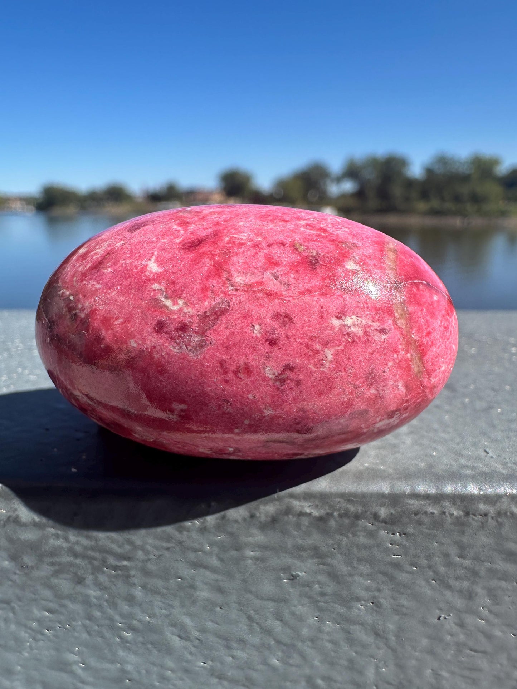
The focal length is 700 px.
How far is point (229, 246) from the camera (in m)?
0.105
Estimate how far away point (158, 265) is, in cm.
10.5
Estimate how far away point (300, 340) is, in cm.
10.5
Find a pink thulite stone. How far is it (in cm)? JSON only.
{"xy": [247, 333], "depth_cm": 10.5}
